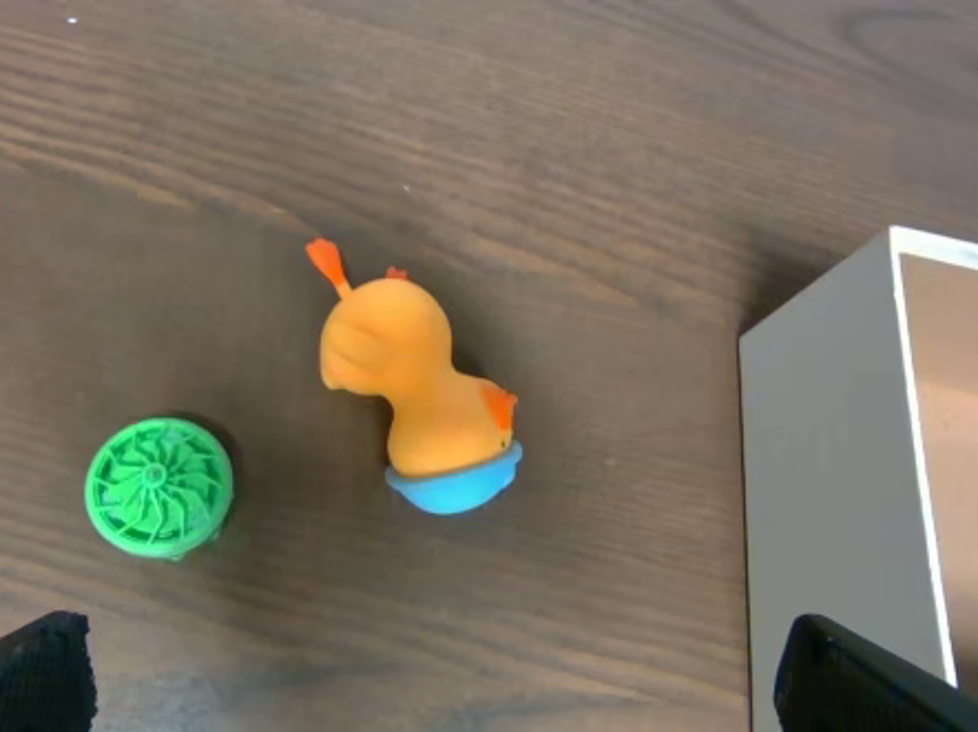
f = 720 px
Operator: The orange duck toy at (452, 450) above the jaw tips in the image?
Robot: Yep.
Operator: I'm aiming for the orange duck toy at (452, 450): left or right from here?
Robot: To bring the tool in line with the orange duck toy at (452, 450), nudge it right.
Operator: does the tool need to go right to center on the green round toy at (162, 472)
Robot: Nope
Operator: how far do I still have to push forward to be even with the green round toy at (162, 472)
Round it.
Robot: The green round toy at (162, 472) lies ahead of the gripper tips, along the gripper axis, by 6 inches.
